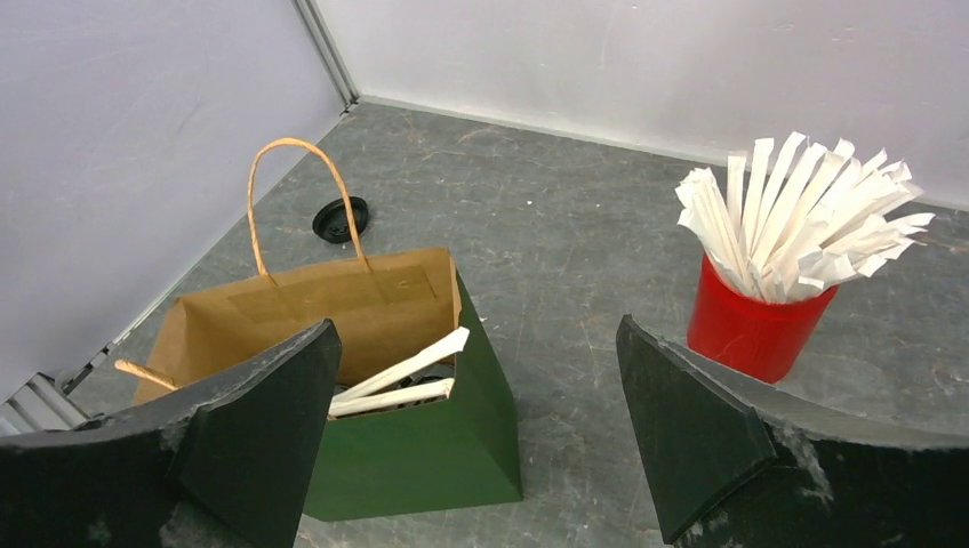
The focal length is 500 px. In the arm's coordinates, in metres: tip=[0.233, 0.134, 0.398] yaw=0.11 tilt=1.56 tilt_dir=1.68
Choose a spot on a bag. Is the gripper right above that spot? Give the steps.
Bag: at (422, 457)
Going straight down, the gripper lands: below the image
Offset right in the image ≈ -0.091 m
Offset up in the image ≈ 0.039 m
Image right, in the arm's axes = (cos(yaw), sin(yaw)) = (cos(0.11), sin(0.11)) = (0.994, 0.110)
Image up, in the arm's axes = (-sin(yaw), cos(yaw)) = (-0.110, 0.994)
Move = offset right × image right + offset up × image up = -0.091 × (0.994, 0.110) + 0.039 × (-0.110, 0.994) = (-0.095, 0.029) m
New position = tip + move = (0.233, 0.134) + (-0.095, 0.029) = (0.138, 0.163) m
Length of the move = √((-0.095)² + 0.029²) = 0.099 m
Lined up (within 0.02 m)? 0.099 ≥ 0.02, so no
